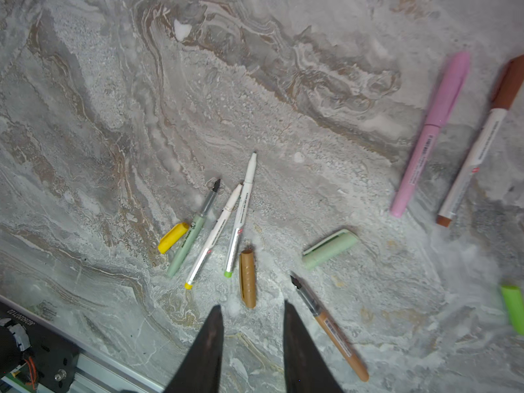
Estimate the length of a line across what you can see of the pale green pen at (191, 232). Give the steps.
True size ≈ 12.1 cm
Edge pixels: (169, 276), (220, 180)
Size in the image = sqrt((220 - 169)^2 + (276 - 180)^2) = 109 px
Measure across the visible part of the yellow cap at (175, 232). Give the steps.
True size ≈ 4.4 cm
Edge pixels: (158, 250), (186, 223)
Size in the image = sqrt((186 - 158)^2 + (250 - 223)^2) = 39 px
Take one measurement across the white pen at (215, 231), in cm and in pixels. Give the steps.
True size ≈ 12.9 cm
Edge pixels: (186, 288), (241, 183)
Size in the image = sqrt((241 - 186)^2 + (288 - 183)^2) = 119 px
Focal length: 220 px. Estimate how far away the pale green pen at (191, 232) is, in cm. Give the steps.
Distance = focal length * true size / size in the image = 220 * 12.1 / 109 = 24.4 cm
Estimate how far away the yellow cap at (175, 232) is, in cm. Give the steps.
Distance = focal length * true size / size in the image = 220 * 4.4 / 39 = 24.8 cm
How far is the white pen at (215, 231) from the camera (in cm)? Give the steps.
Distance = focal length * true size / size in the image = 220 * 12.9 / 119 = 23.8 cm
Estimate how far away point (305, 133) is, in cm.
22.1
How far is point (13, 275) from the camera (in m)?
0.312
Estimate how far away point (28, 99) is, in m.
0.280
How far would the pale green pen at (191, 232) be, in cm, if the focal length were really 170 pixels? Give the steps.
Distance = focal length * true size / size in the image = 170 * 12.1 / 109 = 18.9 cm
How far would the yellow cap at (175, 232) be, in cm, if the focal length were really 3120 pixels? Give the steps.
Distance = focal length * true size / size in the image = 3120 * 4.4 / 39 = 352.0 cm
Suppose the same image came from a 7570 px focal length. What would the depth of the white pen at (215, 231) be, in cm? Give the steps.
Distance = focal length * true size / size in the image = 7570 * 12.9 / 119 = 820.6 cm
